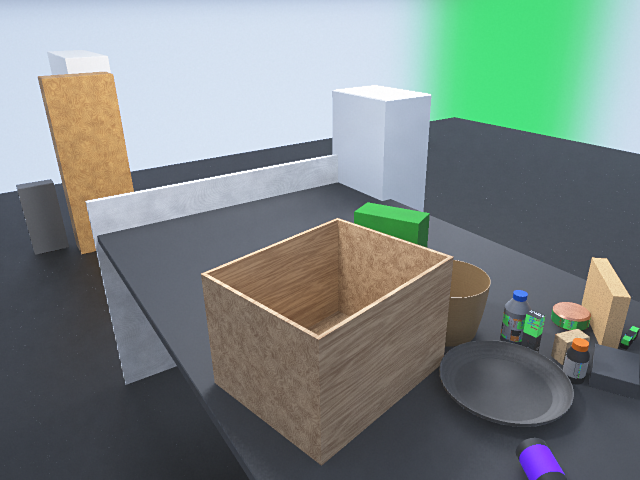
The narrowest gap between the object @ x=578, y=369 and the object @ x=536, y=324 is 2.7 in.
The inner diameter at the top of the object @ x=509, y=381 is 9.9 in.
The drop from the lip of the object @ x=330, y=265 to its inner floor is 9.9 in.
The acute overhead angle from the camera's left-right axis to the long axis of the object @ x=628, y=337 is 44 deg.
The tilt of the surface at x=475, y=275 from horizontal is 86 deg.
